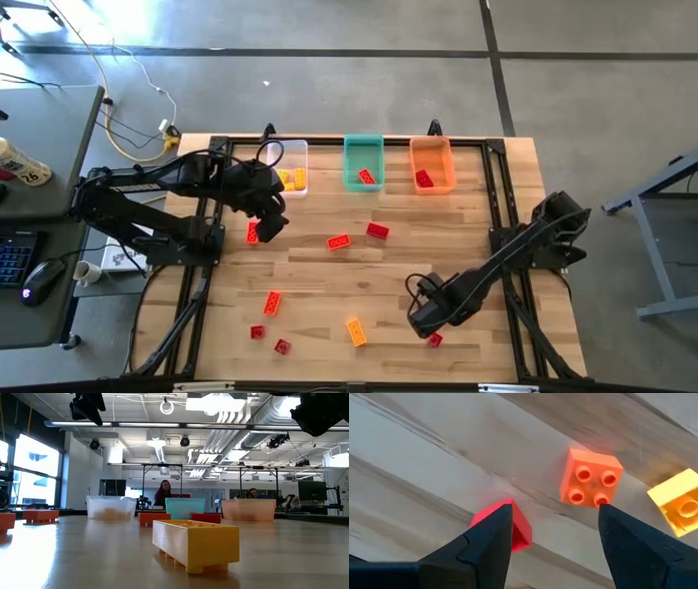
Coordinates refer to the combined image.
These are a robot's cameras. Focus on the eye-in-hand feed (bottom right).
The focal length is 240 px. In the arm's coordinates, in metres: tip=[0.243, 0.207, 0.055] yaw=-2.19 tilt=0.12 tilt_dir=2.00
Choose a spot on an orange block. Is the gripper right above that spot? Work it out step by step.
Orange block: pixel (591, 477)
Where the gripper would land: (556, 457)
Error right in the picture ~ 0.022 m
Error up in the picture ~ -0.004 m
Picture right, in the arm's axes = (cos(yaw), sin(yaw)) = (cos(-2.19), sin(-2.19)) = (-0.580, -0.814)
Picture up, in the arm's axes = (-sin(yaw), cos(yaw)) = (0.814, -0.580)
Move = error right * picture right + error up * picture up = 0.022 * (-0.580, -0.814) + (-0.004) * (0.814, -0.580) = (-0.016, -0.016) m
Goal = tip + move = (0.243, 0.207) + (-0.016, -0.016) = (0.227, 0.191) m
Length of the move = sqrt((-0.016)**2 + (-0.016)**2) = 0.023 m
Lined up (within 0.02 m)? 0.023 >= 0.02, so no
